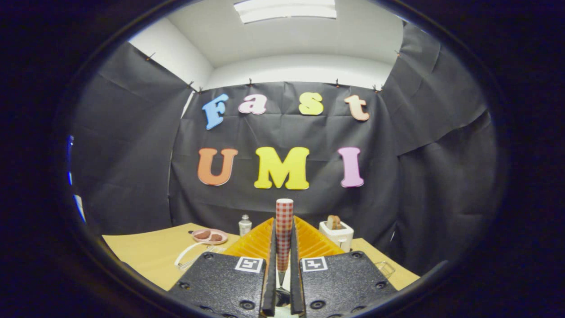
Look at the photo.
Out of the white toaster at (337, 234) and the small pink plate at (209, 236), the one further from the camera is the small pink plate.
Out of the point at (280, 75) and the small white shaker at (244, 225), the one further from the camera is the point at (280, 75).
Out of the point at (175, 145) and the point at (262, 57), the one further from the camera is the point at (262, 57).
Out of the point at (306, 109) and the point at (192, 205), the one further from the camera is the point at (306, 109).
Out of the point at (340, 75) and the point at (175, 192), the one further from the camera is the point at (340, 75).
